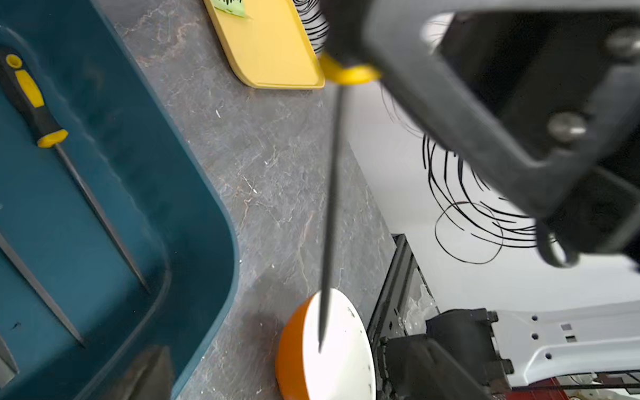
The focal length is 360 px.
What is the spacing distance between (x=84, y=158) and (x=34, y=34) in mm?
85

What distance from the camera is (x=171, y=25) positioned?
348 mm

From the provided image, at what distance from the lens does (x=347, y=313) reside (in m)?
0.377

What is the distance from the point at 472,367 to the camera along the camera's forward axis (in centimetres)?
41.5

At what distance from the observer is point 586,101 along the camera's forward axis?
0.090 m

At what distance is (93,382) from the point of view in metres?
0.201

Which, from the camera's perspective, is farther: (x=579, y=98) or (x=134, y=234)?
(x=134, y=234)

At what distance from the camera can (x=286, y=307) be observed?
14.86 inches

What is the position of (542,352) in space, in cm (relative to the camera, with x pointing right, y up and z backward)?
(22.2, -14.1, -39.9)

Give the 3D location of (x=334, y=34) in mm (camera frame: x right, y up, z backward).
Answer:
(3, 34, -74)

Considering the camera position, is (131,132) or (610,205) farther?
(131,132)

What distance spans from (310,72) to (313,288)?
1.160 ft

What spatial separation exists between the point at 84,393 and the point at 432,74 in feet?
0.757

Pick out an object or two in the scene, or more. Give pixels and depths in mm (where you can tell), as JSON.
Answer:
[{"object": "sixth file", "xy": [330, 194]}, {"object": "box floor", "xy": [92, 220], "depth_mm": 225}]

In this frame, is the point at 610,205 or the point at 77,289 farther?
the point at 77,289

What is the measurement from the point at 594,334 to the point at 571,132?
1.249 feet

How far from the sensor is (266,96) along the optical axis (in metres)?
0.473

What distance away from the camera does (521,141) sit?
0.324 ft
